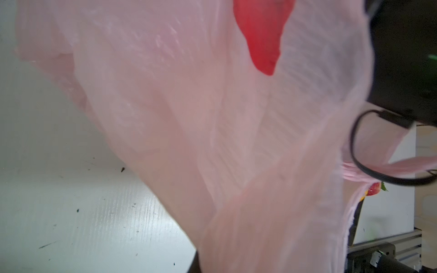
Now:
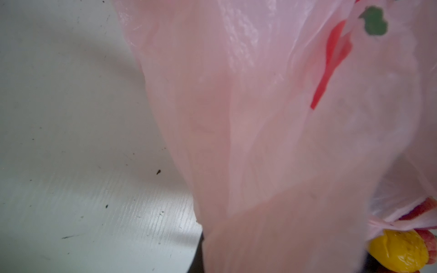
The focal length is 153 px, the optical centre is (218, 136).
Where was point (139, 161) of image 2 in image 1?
[101, 163]
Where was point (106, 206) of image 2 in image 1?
[77, 210]
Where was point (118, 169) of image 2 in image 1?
[81, 175]
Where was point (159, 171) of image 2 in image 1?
[123, 169]
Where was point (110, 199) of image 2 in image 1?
[80, 203]
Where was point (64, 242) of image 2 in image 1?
[42, 251]
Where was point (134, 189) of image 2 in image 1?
[101, 189]
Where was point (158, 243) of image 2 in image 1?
[137, 232]
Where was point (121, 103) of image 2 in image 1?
[69, 112]
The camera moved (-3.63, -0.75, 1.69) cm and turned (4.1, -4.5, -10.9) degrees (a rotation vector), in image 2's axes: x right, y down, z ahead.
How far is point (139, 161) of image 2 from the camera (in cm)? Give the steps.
Match in image 1: (101, 163)
Lens distortion: small
With the camera's turn undone = (101, 163) rotated by (-4.1, 4.5, 10.9) degrees = (114, 152)
Disparity in x = 114 - 139 = -25 px
Pixels from centre = 114 - 218 = -104 px
Depth = (focal length × move right - pixels from centre × move ahead) / disparity = (153 × (-3.63) - (-104) × 1.69) / (-25) = (-555.39 - (-175.76)) / (-25) = -379.63 / (-25) = 15.2 cm
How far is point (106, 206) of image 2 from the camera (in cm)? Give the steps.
Match in image 1: (77, 210)
Lens distortion: small, but non-square pixels can throw off triangulation
Depth ≈ 14.3 cm
